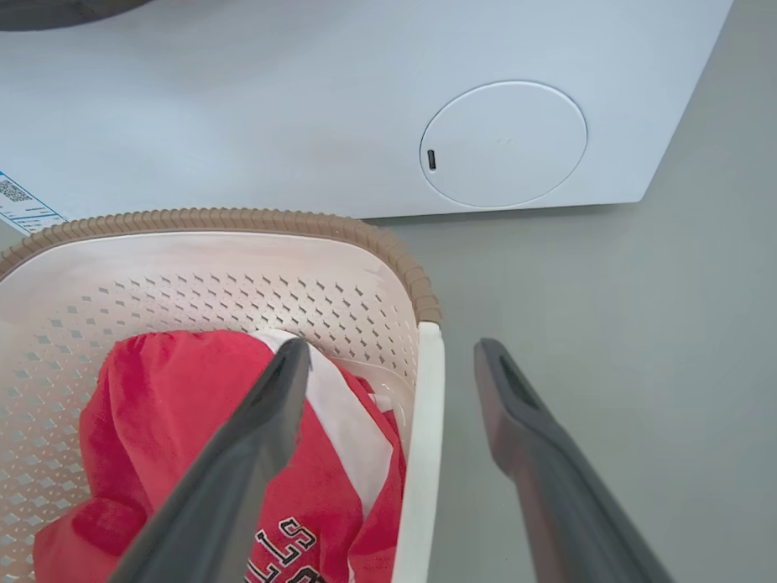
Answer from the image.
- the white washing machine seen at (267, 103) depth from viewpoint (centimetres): 28.7
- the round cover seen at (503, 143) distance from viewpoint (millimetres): 301
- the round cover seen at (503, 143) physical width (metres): 0.118
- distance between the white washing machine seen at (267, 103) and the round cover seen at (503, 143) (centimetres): 17.0
